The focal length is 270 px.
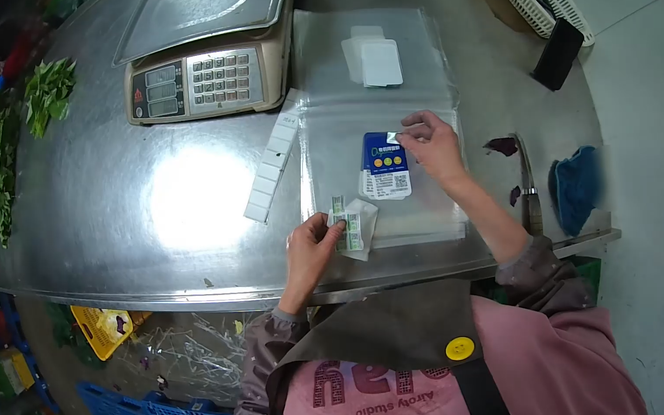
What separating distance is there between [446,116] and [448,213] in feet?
0.534

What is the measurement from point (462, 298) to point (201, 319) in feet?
4.551

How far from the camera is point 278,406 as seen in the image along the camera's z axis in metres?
0.199

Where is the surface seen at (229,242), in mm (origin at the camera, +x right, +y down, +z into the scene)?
(-176, 57, 431)

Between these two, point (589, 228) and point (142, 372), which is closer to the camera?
point (589, 228)

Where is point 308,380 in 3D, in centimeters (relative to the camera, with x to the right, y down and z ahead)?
(-2.5, 15.7, 20.9)

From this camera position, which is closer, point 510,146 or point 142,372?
point 510,146

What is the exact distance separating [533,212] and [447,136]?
0.244 metres

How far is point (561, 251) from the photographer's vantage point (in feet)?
1.222

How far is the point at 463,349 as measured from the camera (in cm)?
17.2

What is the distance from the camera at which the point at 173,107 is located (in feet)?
1.291

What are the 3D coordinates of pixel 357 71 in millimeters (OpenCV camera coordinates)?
(40, -233, 415)

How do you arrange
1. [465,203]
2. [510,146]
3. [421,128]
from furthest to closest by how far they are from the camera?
1. [510,146]
2. [421,128]
3. [465,203]

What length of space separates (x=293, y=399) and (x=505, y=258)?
30.5 centimetres

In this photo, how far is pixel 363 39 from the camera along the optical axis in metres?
0.418

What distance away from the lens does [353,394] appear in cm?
17.5

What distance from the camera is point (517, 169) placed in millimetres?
405

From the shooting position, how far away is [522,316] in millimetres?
190

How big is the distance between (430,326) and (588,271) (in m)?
0.632

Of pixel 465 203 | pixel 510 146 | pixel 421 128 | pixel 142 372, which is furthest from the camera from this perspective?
pixel 142 372

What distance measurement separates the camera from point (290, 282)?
0.337 meters

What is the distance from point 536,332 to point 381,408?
0.153 m
